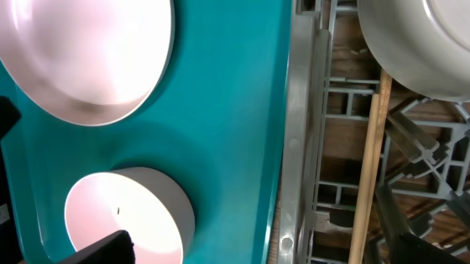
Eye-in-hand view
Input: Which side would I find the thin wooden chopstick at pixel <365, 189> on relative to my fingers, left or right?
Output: Measured against the claw, the thin wooden chopstick at pixel <365, 189> lies right.
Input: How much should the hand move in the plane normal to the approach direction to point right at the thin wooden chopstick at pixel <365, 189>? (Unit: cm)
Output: The in-plane displacement from the gripper axis to the thin wooden chopstick at pixel <365, 189> amounts to 6.9 centimeters to the right and 3.2 centimeters down.
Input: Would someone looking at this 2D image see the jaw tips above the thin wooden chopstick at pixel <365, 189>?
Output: No.
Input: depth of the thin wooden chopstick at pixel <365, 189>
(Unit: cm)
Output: Along the camera's viewing axis, the thin wooden chopstick at pixel <365, 189> is 18.3 centimeters out.
